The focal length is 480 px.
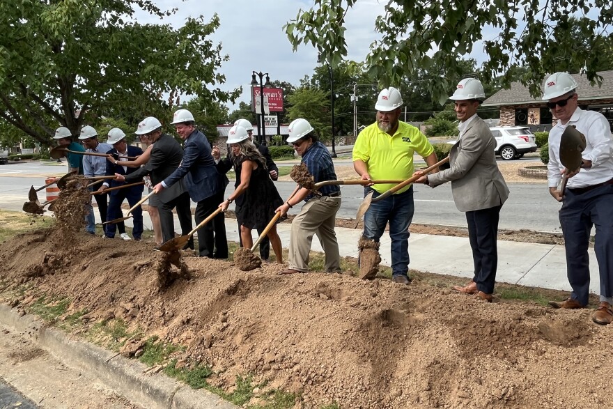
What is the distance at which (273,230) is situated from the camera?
5898mm

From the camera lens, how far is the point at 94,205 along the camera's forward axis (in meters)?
14.3

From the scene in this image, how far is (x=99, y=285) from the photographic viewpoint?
4.81 meters

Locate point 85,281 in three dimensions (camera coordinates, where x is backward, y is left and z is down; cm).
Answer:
(-504, 230, 81)

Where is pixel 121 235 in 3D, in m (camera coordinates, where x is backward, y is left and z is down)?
(-8.20, 3.13, 0.52)

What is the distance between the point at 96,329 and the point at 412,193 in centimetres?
319

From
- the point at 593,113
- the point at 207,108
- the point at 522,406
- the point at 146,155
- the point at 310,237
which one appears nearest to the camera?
the point at 522,406

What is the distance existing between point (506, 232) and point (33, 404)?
687 cm

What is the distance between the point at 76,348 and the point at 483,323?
3.11 meters

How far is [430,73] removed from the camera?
459 cm

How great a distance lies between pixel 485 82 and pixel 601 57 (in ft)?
4.34

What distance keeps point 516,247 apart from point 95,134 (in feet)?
21.9

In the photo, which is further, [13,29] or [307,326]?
[13,29]

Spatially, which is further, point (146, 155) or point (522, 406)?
point (146, 155)

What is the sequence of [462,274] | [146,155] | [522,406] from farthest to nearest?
[146,155] > [462,274] > [522,406]

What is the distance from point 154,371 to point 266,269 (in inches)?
62.9

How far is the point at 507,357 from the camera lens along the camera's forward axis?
104 inches

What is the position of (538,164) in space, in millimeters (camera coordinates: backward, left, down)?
(-19391, -9274, -1618)

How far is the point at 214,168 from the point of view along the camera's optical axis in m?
6.18

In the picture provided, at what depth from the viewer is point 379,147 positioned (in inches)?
186

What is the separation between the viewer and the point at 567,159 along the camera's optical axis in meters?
3.22

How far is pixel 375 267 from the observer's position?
420 cm
